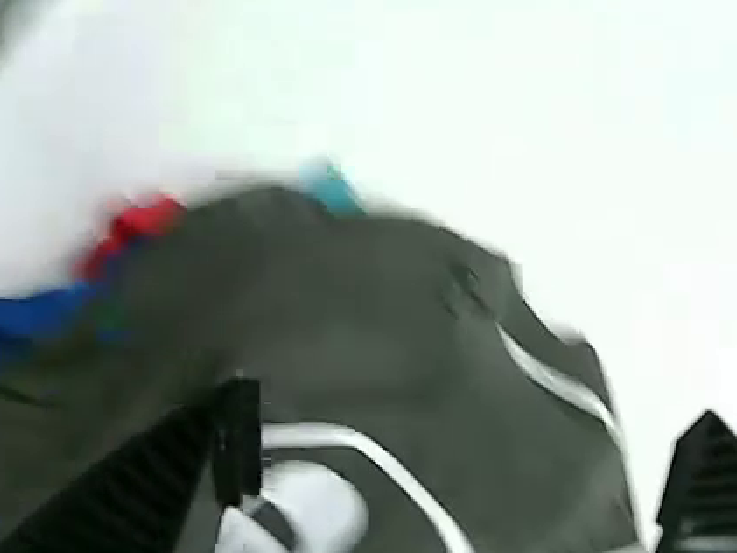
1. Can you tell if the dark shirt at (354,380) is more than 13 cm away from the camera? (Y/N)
Y.
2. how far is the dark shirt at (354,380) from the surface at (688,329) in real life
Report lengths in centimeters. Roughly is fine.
Somewhere around 15 cm.
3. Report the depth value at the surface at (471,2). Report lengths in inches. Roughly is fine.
It's 15 in away.
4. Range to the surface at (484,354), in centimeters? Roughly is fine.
27 cm, roughly.
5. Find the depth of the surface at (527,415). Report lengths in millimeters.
Around 269 mm.
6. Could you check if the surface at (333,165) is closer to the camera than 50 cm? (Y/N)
Y.
